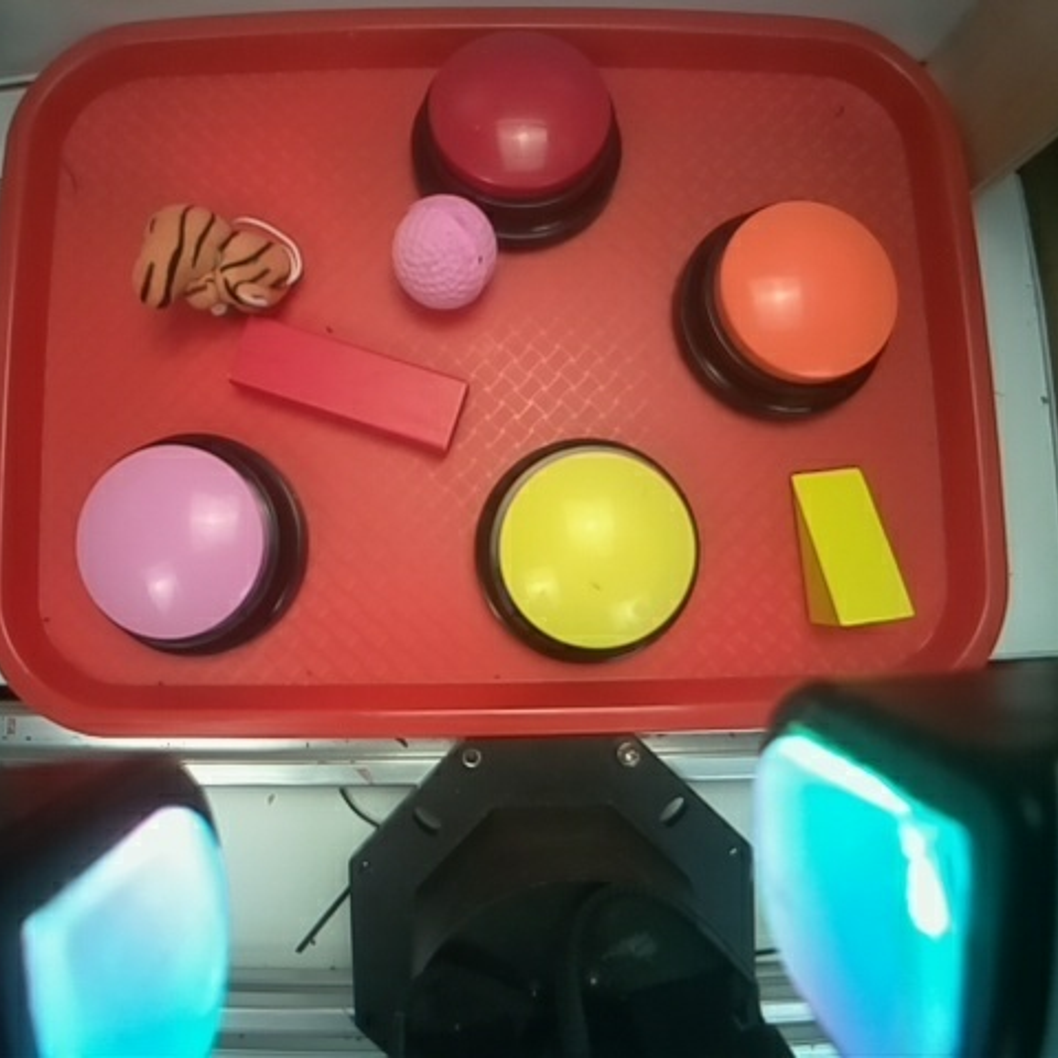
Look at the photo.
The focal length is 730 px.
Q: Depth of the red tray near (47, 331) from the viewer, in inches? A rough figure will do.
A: 12 in
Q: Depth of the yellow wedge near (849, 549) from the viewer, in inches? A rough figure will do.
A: 11 in
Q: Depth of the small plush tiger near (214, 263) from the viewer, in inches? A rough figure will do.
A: 11 in
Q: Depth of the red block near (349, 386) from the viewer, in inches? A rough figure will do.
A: 11 in
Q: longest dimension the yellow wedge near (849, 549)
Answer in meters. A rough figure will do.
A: 0.06 m
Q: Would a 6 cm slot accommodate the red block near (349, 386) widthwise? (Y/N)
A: Y
